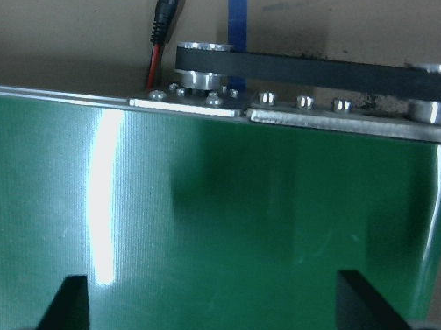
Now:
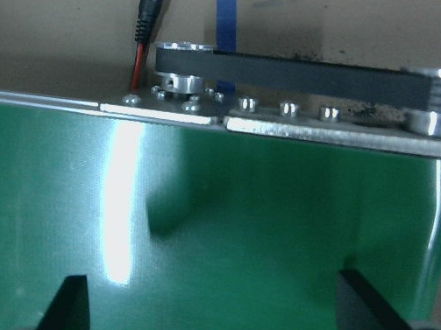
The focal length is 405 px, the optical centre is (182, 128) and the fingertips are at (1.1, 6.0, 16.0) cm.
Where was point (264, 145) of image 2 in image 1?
[282, 134]
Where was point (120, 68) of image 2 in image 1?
[135, 67]
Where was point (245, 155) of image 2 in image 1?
[264, 144]
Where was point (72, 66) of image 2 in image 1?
[87, 65]
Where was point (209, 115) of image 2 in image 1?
[233, 109]
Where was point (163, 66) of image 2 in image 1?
[184, 65]
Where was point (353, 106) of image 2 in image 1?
[357, 100]
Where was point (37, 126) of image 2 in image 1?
[54, 119]
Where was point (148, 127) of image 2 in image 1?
[173, 120]
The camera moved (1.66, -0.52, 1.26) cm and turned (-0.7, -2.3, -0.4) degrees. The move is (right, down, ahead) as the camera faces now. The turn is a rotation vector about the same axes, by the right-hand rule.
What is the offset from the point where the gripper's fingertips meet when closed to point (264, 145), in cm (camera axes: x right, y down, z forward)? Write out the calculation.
Match in image 1: (282, 134)
Lens distortion: small
With the camera's turn undone = (282, 134) rotated by (0.7, 2.3, 0.4) degrees = (299, 130)
Disparity in x = 299 − 264 = 35 px
Pixels from centre = 299 − 182 = 117 px
Depth = (focal length × move right − pixels from centre × move ahead) / disparity = (405 × 1.66 − 117 × 1.26) / 35 = (672.3 − 147.42) / 35 = 524.88 / 35 = 15.0 cm
Right of the camera = (x − centre x) × depth / focal length = (264 − 182) × 15.0 / 405 = 3.0 cm
Down from the camera = (y − centre y) × depth / focal length = (145 − 128) × 15.0 / 405 = 0.6 cm
From the fingertips = (right, down, depth) − fingertips = (3.0, 0.6, 15.0) − (1.1, 6.0, 16.0) = (1.9, -5.4, -1.0) cm
Between the fingers? no
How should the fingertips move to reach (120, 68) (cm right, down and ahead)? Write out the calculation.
Match in image 1: (135, 67)
Lens distortion: small
With the camera's turn undone = (135, 67) rotated by (0.7, 2.3, 0.4) degrees = (152, 62)
Disparity in x = 152 − 120 = 32 px
Pixels from centre = 152 − 182 = -30 px
Depth = (focal length × move right − pixels from centre × move ahead) / disparity = (405 × 1.66 − (-30) × 1.26) / 32 = (672.3 − (-37.8)) / 32 = 710.1 / 32 = 22.2 cm
Right of the camera = (x − centre x) × depth / focal length = (120 − 182) × 22.2 / 405 = -3.4 cm
Down from the camera = (y − centre y) × depth / focal length = (68 − 128) × 22.2 / 405 = -3.3 cm
From the fingertips = (right, down, depth) − fingertips = (-3.4, -3.3, 22.2) − (1.1, 6.0, 16.0) = (-4.5, -9.3, 6.2) cm
Between the fingers? no
